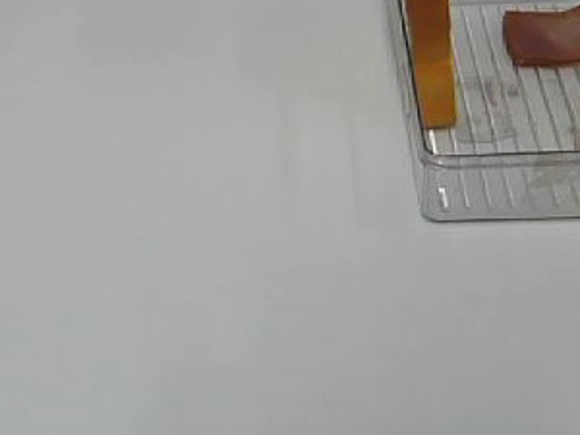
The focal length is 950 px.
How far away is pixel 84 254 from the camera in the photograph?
0.460 meters

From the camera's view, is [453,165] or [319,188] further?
[319,188]

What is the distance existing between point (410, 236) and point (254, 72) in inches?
5.83

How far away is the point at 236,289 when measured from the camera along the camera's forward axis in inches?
17.55

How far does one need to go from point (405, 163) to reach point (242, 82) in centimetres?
10.9

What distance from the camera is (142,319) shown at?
1.422ft

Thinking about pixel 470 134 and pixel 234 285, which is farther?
pixel 470 134

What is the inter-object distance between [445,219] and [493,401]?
103 millimetres

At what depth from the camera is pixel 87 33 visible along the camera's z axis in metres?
0.575

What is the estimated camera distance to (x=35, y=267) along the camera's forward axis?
17.88 inches

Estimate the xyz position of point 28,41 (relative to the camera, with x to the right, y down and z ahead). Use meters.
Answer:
(-0.157, -0.106, 0.570)

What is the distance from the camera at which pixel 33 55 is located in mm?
561

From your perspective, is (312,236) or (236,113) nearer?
(312,236)

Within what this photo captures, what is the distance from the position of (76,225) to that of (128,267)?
0.131 ft

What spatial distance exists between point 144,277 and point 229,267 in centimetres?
4.1

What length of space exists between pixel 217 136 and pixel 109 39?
0.108 m

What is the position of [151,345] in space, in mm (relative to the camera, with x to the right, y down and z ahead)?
(-62, 57, 424)

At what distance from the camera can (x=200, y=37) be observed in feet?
1.877

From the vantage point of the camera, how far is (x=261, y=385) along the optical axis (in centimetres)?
41.0

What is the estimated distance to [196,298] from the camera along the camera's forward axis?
44.1 cm

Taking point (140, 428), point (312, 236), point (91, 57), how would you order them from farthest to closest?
point (91, 57) → point (312, 236) → point (140, 428)

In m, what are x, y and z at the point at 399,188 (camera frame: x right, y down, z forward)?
(0.056, -0.015, 0.490)

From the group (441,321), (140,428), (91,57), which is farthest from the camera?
(91,57)
